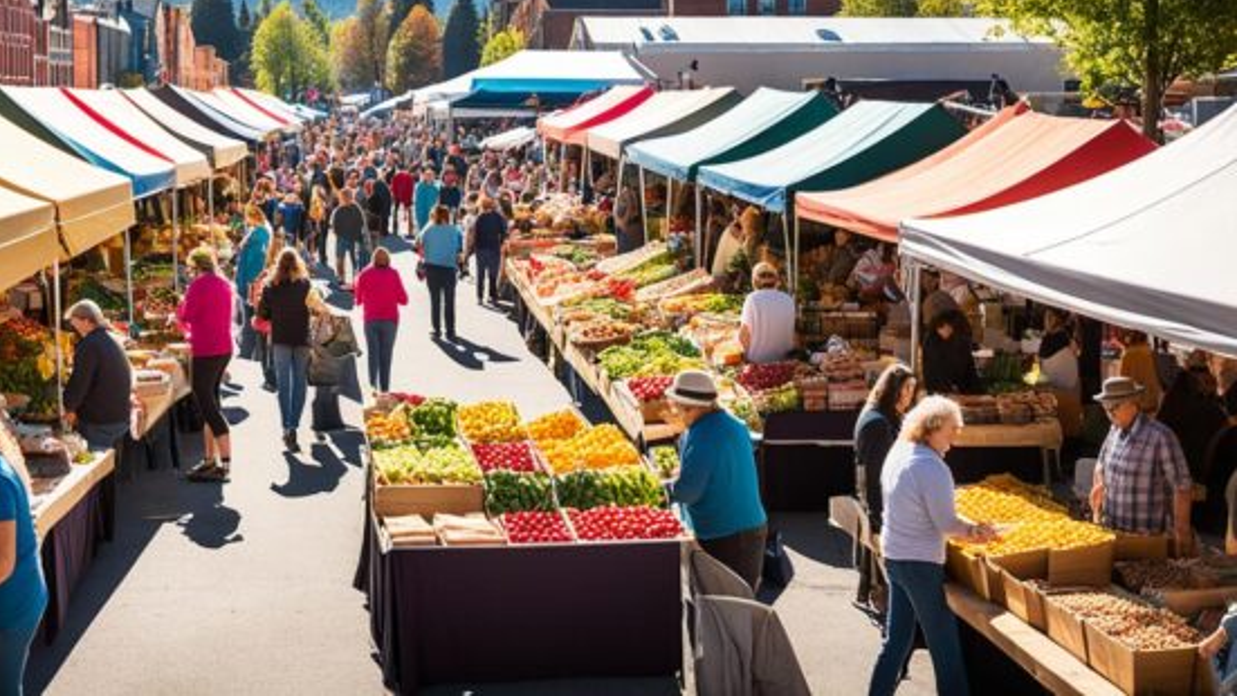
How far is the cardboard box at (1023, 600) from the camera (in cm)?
783.6
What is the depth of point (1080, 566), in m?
8.00
